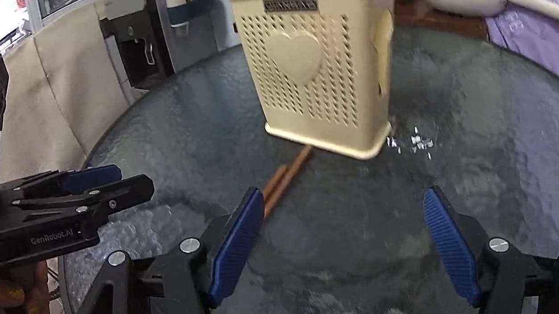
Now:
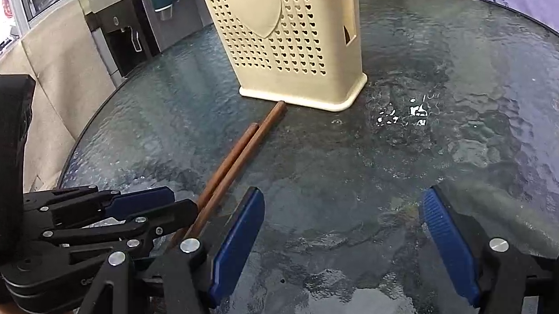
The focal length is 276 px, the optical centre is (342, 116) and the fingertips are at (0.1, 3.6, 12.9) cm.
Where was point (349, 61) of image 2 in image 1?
[378, 113]
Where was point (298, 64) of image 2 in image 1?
[331, 113]
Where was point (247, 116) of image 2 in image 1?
[272, 154]
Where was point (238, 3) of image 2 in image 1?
[277, 48]
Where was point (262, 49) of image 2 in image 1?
[296, 94]
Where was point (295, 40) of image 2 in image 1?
[331, 90]
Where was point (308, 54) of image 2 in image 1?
[342, 105]
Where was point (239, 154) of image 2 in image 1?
[270, 197]
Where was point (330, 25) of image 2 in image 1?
[367, 81]
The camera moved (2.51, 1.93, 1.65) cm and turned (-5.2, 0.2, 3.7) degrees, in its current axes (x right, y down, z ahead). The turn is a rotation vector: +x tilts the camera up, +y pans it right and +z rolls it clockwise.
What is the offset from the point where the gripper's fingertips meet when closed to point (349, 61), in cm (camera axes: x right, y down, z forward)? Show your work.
Same point in image 1: (378, 113)
Lens distortion: small
With the camera's turn undone = (378, 113) rotated by (5.2, -0.2, -3.7) degrees = (376, 86)
Shift in x = 376 - 349 = 27 px
Pixels from centre = 376 - 342 = 34 px
Depth = (focal length * move right - pixels from centre * move ahead) / shift = (276 * 2.51 - 34 * 1.65) / 27 = (692.76 - 56.1) / 27 = 636.66 / 27 = 23.6 cm
Right of the camera = (x - centre x) * depth / focal length = (349 - 342) * 23.6 / 276 = 0.6 cm
Down from the camera = (y - centre y) * depth / focal length = (61 - 116) * 23.6 / 276 = -4.7 cm
From the fingertips = (right, down, depth) - fingertips = (0.6, -4.7, 23.6) - (0.1, 3.6, 12.9) = (0.5, -8.3, 10.7) cm
Would the fingertips close on that exact spot? no
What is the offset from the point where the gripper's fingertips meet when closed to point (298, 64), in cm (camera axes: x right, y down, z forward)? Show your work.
Same point in image 1: (331, 113)
Lens distortion: small
With the camera's turn undone = (331, 113) rotated by (5.2, -0.2, -3.7) degrees = (329, 89)
Shift in x = 329 - 298 = 31 px
Pixels from centre = 329 - 342 = -13 px
Depth = (focal length * move right - pixels from centre * move ahead) / shift = (276 * 2.51 - (-13) * 1.65) / 31 = (692.76 - (-21.45)) / 31 = 714.21 / 31 = 23.0 cm
Right of the camera ≈ -3.7 cm
Down from the camera ≈ -4.5 cm
From the fingertips = (right, down, depth) - fingertips = (-3.7, -4.5, 23.0) - (0.1, 3.6, 12.9) = (-3.8, -8.1, 10.1) cm
Would the fingertips close on that exact spot? no
